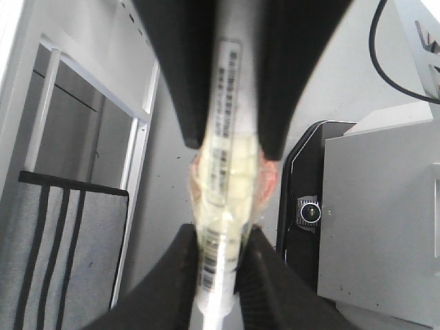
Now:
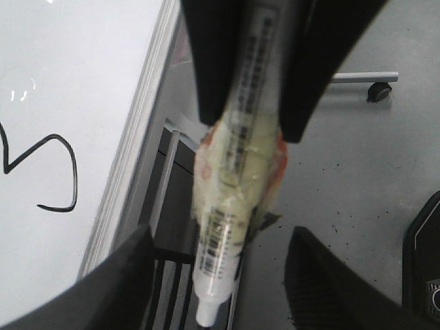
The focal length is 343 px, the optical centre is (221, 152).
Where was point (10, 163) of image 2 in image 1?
out of view
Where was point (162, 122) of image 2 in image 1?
[36, 38]
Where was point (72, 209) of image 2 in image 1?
out of view
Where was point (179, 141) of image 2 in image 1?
[61, 62]
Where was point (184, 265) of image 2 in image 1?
[72, 191]
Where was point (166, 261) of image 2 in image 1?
[51, 187]
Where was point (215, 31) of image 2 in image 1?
moved
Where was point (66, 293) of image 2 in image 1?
on the gripper
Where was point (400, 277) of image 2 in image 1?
[278, 196]
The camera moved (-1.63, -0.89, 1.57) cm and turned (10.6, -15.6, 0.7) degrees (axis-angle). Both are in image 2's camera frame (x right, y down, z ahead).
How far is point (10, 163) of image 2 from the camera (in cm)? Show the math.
Match in image 1: out of view, so can't triangulate
Depth by eye ≈ 23.9 cm
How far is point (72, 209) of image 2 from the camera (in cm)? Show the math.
Match in image 1: out of view, so can't triangulate
Depth by eye ≈ 25.9 cm
